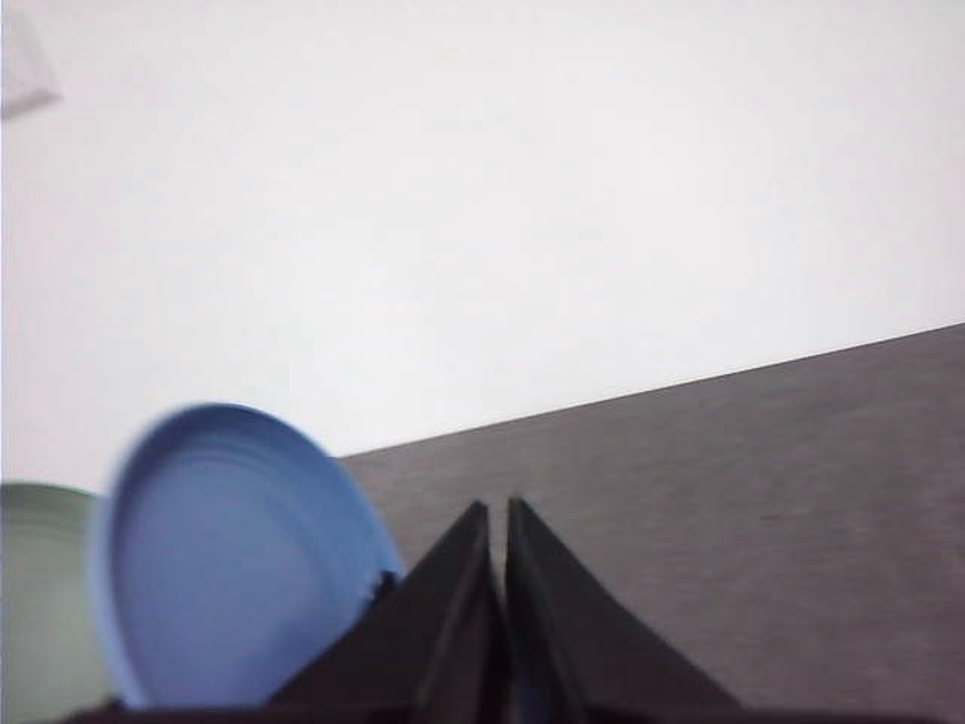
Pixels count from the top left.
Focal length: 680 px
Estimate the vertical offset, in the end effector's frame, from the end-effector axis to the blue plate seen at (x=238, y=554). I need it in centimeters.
Shift 13.6 centimeters down.
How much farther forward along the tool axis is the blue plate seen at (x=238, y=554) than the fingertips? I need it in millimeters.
Close to 171 millimeters.
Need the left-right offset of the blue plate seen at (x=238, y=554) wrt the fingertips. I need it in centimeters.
Probably 12.4 centimeters left.
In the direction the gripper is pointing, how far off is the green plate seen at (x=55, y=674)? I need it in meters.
0.172 meters or so.
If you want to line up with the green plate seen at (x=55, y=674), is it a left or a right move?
Confirmed: left.
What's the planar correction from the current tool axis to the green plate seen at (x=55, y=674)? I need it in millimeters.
It's 235 millimeters left and 215 millimeters down.
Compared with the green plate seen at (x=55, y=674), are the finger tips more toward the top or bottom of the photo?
The finger tips are nearer the top of the photo than the green plate seen at (x=55, y=674).
